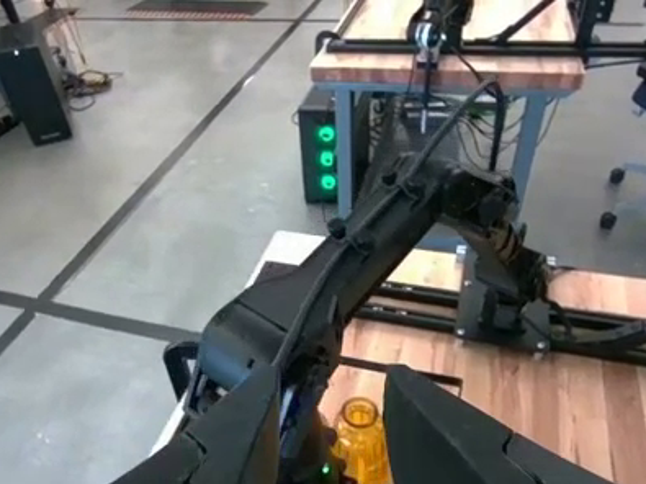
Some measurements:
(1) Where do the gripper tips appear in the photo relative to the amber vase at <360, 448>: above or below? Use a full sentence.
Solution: In the photo, the gripper tips are above the amber vase at <360, 448>.
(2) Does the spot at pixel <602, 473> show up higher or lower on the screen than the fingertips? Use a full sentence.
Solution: The spot at pixel <602, 473> is lower in the photo.
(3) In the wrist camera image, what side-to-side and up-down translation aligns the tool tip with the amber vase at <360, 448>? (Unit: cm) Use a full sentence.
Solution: The end effector points straight at the amber vase at <360, 448> after shifting 5.9 cm to the right and 26.3 cm down.
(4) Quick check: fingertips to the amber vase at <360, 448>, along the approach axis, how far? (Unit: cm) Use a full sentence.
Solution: In the gripper's forward direction, the gap from the tips to the amber vase at <360, 448> measures 34.6 cm.
